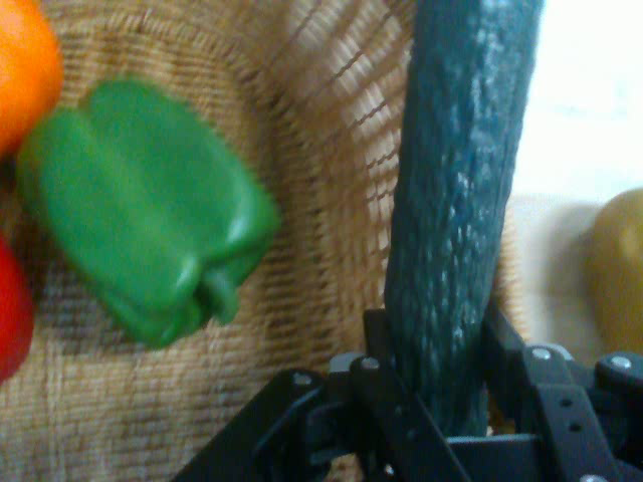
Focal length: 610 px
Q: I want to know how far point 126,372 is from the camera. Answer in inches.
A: Estimated at 9.4 in.
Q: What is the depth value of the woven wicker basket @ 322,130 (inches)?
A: 10.6 in from the camera.
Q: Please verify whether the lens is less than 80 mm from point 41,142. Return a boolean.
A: False
